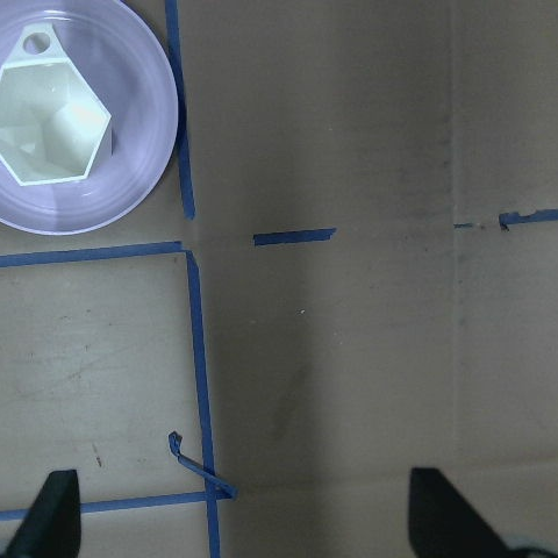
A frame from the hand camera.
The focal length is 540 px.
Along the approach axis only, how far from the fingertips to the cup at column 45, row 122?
Close to 12.0 in.
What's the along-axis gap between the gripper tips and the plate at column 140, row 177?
12.2 in.
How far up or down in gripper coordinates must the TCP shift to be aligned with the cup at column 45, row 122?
Move 6.2 in up.
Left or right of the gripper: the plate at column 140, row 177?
Confirmed: left.
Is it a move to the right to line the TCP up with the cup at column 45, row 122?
No.
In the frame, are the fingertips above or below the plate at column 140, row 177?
In the frame, the fingertips are below the plate at column 140, row 177.
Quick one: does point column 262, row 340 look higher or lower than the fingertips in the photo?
In the photo, point column 262, row 340 appears higher than the fingertips.
